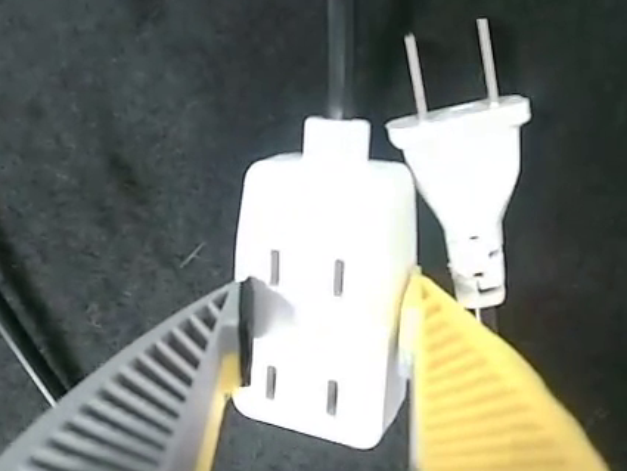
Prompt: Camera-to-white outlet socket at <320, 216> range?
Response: 113 mm

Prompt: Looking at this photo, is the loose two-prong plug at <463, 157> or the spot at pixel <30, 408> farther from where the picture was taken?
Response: The spot at pixel <30, 408>

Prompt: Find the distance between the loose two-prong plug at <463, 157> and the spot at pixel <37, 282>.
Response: 89 mm

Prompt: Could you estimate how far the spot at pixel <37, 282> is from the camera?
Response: 138 mm

